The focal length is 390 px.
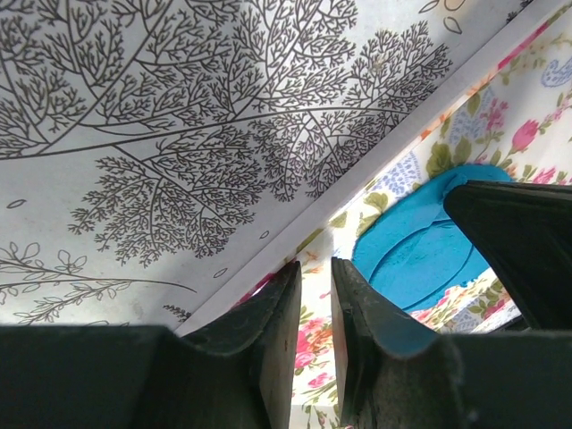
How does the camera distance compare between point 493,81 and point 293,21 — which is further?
point 493,81

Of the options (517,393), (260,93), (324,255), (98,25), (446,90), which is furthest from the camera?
(324,255)

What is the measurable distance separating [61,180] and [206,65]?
0.04 metres

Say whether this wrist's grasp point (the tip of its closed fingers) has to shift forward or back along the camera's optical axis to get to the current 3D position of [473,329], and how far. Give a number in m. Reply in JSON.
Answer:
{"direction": "forward", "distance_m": 0.130}

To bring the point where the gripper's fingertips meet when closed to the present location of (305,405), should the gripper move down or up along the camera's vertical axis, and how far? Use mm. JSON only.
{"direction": "down", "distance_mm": 111}

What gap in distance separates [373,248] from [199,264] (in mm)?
73

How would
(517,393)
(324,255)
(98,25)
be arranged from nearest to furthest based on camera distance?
(517,393) < (98,25) < (324,255)

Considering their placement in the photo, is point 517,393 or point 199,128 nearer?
point 517,393

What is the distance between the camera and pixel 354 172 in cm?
13.1

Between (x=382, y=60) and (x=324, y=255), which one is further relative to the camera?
(x=324, y=255)

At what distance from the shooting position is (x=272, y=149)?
0.11m

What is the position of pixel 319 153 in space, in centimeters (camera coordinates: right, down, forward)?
(1.1, -1.9, 12.2)

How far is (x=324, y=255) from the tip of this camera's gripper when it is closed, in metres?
0.008

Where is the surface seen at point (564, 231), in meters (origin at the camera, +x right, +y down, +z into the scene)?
(0.093, 0.006, 0.121)

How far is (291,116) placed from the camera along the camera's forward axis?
0.11 m

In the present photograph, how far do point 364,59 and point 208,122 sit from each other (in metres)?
0.05

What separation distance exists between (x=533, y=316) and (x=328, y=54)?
0.378ft

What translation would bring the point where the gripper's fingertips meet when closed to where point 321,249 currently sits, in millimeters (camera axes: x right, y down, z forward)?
(3, -6, 1)

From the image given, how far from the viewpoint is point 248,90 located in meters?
0.10

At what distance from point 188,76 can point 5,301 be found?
0.265 ft

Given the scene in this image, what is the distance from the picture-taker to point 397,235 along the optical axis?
0.533 ft

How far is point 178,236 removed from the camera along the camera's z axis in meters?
0.12

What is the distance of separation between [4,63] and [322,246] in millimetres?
107

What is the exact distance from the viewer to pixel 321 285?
0.17 m

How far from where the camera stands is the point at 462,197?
0.14m

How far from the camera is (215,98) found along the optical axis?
0.10 meters

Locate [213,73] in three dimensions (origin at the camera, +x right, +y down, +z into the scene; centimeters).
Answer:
(-1.7, -3.3, 9.3)
